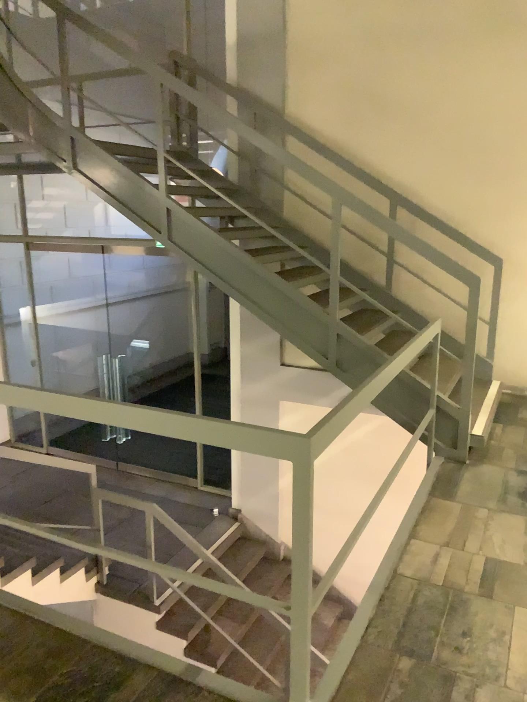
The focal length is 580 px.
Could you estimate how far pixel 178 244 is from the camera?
13.7ft

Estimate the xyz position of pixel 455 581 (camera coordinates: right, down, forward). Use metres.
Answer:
(0.80, 0.98, 2.40)

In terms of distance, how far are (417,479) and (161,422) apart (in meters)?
1.56

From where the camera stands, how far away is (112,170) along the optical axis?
4.33 m

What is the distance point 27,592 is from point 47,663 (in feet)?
1.57

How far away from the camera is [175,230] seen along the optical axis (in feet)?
13.6

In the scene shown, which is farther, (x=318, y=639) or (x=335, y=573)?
(x=335, y=573)

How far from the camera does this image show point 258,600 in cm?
178

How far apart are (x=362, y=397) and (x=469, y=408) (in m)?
2.31

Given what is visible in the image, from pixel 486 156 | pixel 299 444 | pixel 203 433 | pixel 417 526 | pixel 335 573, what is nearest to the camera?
pixel 299 444

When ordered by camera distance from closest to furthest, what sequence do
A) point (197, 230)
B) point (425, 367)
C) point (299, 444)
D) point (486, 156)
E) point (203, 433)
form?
1. point (299, 444)
2. point (203, 433)
3. point (425, 367)
4. point (197, 230)
5. point (486, 156)

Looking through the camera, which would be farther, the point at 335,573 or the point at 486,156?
the point at 486,156

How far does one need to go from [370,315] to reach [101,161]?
234 centimetres

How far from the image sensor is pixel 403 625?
2152 millimetres

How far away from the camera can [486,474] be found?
334 cm

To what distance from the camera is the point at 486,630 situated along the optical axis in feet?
6.96

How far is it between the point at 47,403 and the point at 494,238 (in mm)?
3811

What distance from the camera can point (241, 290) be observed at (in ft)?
13.3

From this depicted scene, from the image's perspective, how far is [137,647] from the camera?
202cm

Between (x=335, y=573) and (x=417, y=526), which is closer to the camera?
(x=335, y=573)

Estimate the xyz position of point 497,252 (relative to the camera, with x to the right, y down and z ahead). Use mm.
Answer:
(1860, -723, 4621)

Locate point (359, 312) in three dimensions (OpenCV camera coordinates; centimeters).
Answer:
(75, -24, 449)

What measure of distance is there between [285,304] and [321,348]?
0.38 meters
